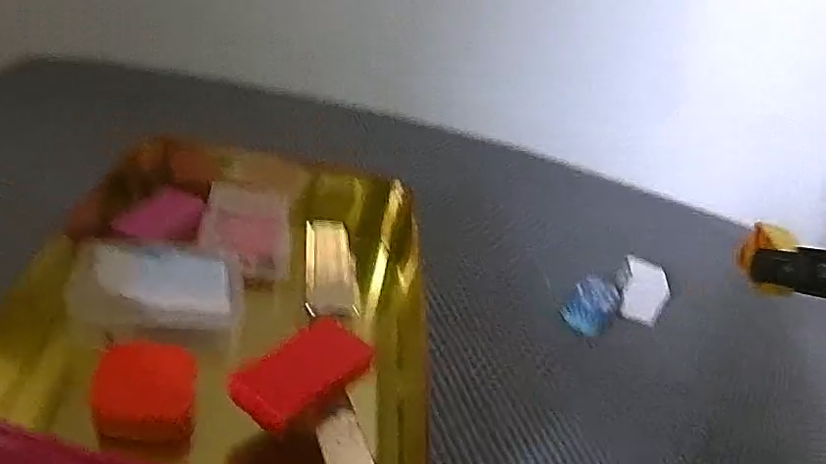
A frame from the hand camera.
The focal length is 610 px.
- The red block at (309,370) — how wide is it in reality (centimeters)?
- Roughly 3.5 cm.
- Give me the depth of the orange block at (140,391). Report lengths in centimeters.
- Estimated at 25.4 cm.
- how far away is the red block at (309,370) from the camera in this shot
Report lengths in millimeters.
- Its depth is about 260 mm.
